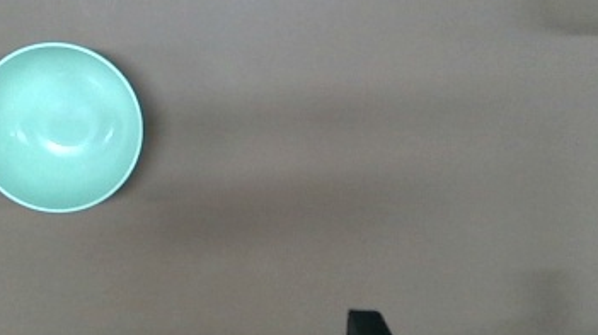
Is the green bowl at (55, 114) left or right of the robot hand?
The answer is left.

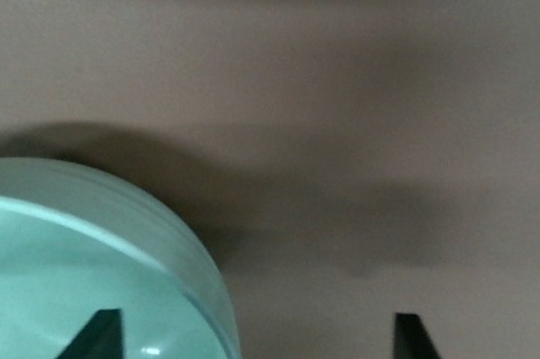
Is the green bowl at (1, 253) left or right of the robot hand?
The answer is left.

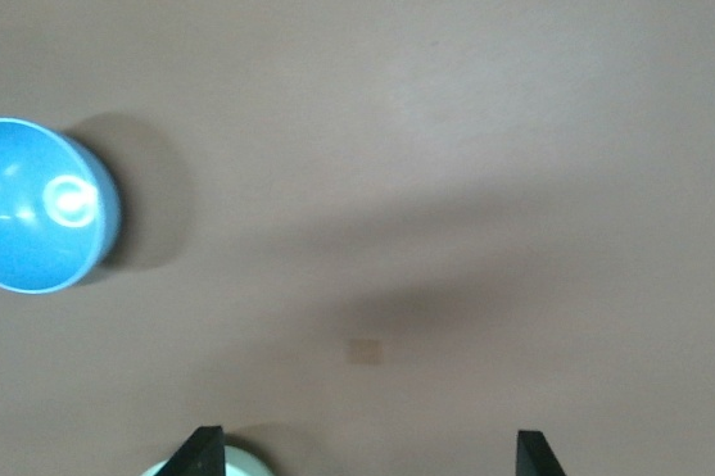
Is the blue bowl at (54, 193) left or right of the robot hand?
The answer is left.

